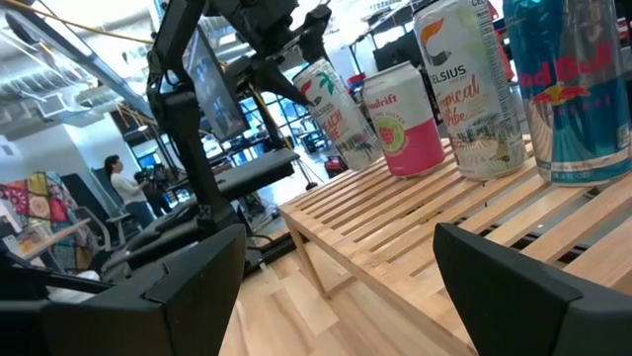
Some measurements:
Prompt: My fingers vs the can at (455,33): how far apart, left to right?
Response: Approximately 99 mm to the right.

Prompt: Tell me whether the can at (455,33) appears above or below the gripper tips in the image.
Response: The can at (455,33) appears above the gripper tips in the image.

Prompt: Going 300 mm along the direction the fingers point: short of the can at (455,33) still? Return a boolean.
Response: False

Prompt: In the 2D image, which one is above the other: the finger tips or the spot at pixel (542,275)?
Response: In the 2D image, the finger tips are above the spot at pixel (542,275).

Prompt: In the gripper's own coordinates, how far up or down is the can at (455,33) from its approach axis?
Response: Shift 76 mm up.

